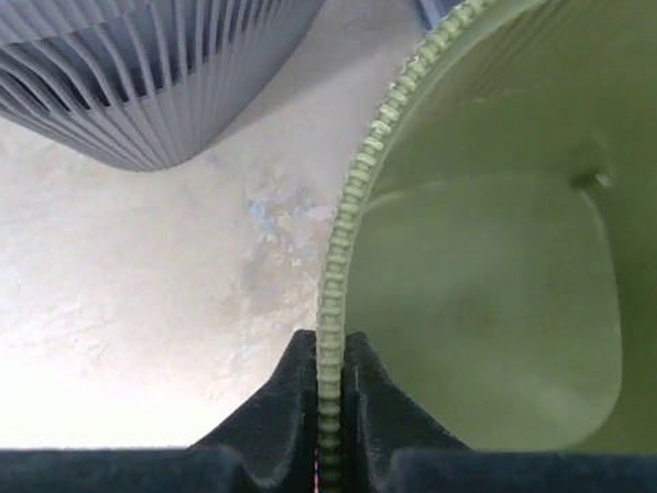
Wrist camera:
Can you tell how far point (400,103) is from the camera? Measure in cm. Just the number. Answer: 10.8
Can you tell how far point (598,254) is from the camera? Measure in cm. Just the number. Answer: 24.3
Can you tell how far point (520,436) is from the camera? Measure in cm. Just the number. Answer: 23.0
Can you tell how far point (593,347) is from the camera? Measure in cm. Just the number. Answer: 24.2
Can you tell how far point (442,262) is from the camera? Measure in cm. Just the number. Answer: 22.6
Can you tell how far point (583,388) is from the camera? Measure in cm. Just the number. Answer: 24.0
